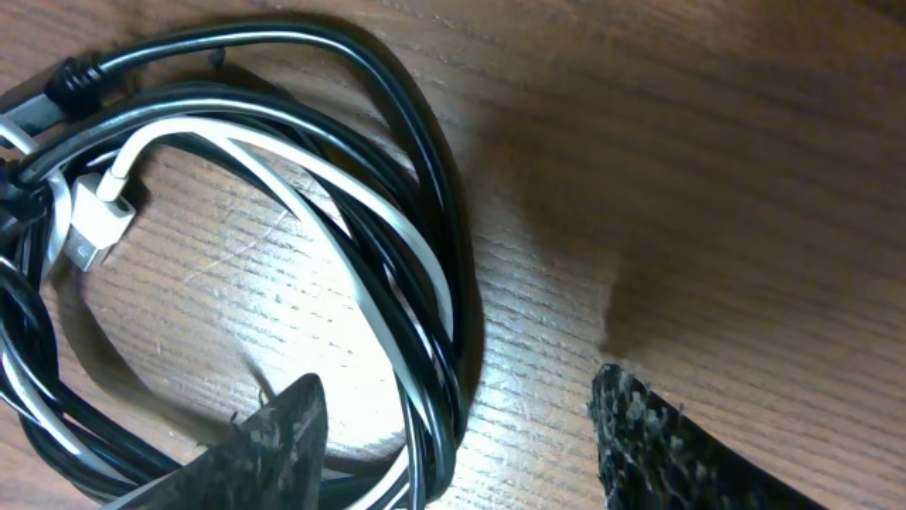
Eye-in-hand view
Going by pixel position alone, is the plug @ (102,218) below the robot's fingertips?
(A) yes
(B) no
(B)
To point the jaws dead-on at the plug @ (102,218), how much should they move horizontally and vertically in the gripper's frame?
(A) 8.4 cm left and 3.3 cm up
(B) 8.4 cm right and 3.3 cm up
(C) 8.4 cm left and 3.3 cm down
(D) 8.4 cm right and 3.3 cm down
(A)
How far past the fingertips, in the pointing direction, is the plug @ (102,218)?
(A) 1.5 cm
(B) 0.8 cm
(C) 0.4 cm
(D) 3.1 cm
(D)
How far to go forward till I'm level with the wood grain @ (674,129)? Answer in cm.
2.0 cm
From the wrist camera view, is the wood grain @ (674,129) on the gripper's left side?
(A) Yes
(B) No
(B)
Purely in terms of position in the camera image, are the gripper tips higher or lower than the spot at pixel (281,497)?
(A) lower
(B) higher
(B)
